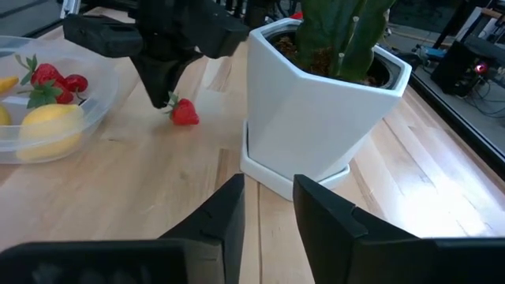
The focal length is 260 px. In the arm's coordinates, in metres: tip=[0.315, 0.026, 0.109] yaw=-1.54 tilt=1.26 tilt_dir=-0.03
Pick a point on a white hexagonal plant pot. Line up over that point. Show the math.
White hexagonal plant pot: at (316, 110)
Going straight down, the gripper lands: below the image
Offset right in the image ≈ 0.039 m
Offset up in the image ≈ 0.089 m
Image right, in the arm's axes = (cos(yaw), sin(yaw)) = (cos(-1.54), sin(-1.54)) = (0.031, -1.000)
Image up, in the arm's axes = (-sin(yaw), cos(yaw)) = (1.000, 0.031)
Move = offset right × image right + offset up × image up = 0.039 × (0.031, -1.000) + 0.089 × (1.000, 0.031) = (0.090, -0.036) m
Target = tip + move = (0.315, 0.026) + (0.090, -0.036) = (0.405, -0.010) m
Length of the move = √(0.090² + (-0.036)²) = 0.097 m
Lined up already (within 0.02 m)? 0.097 ≥ 0.02, so no
